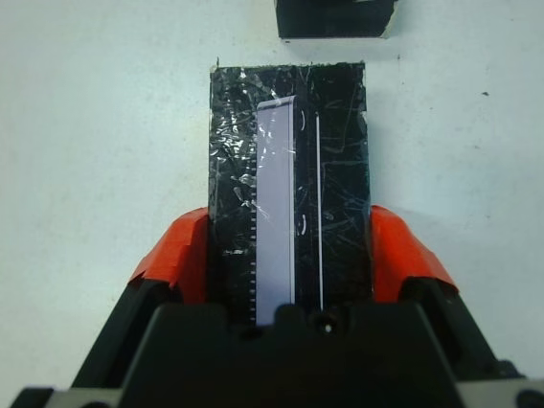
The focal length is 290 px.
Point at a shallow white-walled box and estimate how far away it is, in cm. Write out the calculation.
Position in the image: (335, 16)
Edge pixels: (277, 20), (392, 20)
Size in the image = 392 - 277 = 115 px
Physical size: about 5.2 cm
Depth = focal length * physical size / size in the image = 290 * 5.2 / 115 = 13.1 cm
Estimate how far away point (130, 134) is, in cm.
15.5
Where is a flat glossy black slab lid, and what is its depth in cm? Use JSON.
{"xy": [287, 192], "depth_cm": 10.7}
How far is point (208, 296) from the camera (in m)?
0.105
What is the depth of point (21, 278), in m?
0.157
